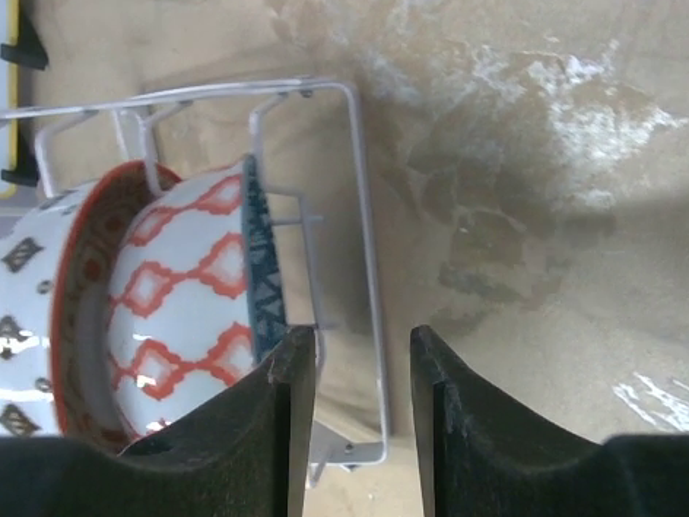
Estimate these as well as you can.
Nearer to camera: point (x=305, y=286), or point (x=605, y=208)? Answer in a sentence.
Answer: I'd say point (x=605, y=208).
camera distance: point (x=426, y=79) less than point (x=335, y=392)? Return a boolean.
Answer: True
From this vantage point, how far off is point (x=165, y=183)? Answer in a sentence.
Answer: Its depth is about 188 millimetres.
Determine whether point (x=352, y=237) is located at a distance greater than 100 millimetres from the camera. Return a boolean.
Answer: True
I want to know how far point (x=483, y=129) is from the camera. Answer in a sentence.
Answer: It's roughly 172 millimetres from the lens.
